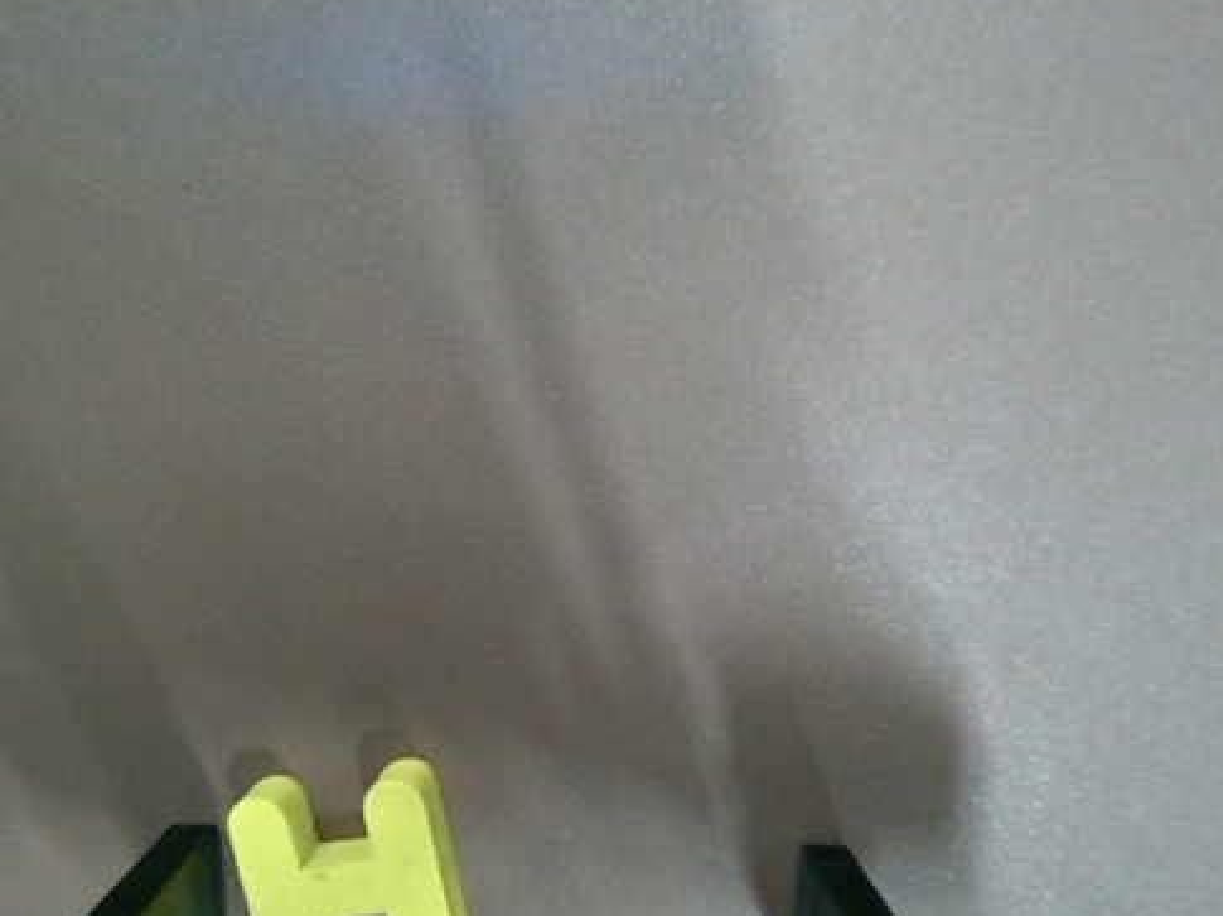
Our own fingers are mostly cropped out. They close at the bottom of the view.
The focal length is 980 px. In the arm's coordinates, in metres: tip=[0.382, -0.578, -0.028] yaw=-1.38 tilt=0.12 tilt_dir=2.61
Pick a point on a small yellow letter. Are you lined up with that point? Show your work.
Small yellow letter: pixel (303, 881)
Going straight down, the gripper lands at: (511, 882)
Offset right in the image ≈ -0.026 m
Offset up in the image ≈ 0.015 m
Image right, in the arm's axes = (cos(yaw), sin(yaw)) = (cos(-1.38), sin(-1.38)) = (0.190, -0.982)
Image up, in the arm's axes = (-sin(yaw), cos(yaw)) = (0.982, 0.190)
Move = offset right * image right + offset up * image up = -0.026 * (0.190, -0.982) + 0.015 * (0.982, 0.190) = (0.010, 0.028) m
Goal = tip + move = (0.382, -0.578) + (0.010, 0.028) = (0.392, -0.550) m
Length of the move = sqrt(0.010^2 + 0.028^2) = 0.030 m
Lined up (within 0.02 m)? 0.030 >= 0.02, so no
